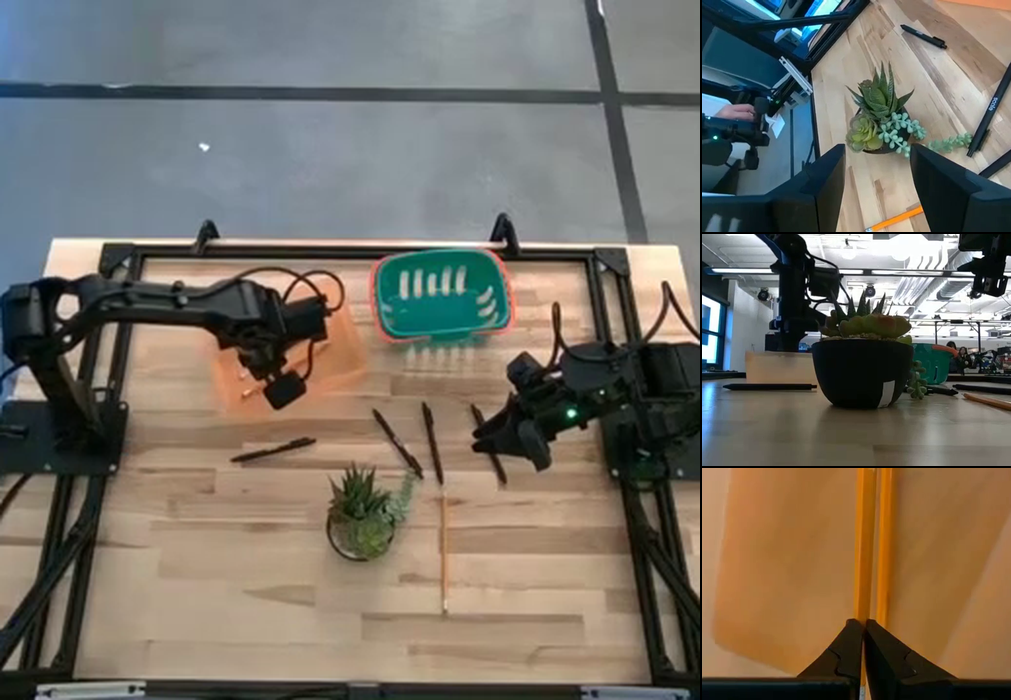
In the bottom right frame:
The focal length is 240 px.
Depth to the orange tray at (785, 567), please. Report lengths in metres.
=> 0.155 m
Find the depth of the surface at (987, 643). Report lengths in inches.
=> 6.1 in
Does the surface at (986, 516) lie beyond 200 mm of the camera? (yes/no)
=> no
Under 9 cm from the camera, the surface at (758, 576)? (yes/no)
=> no
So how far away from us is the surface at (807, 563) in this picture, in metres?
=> 0.153 m
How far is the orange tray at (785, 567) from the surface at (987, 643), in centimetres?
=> 14.2 cm
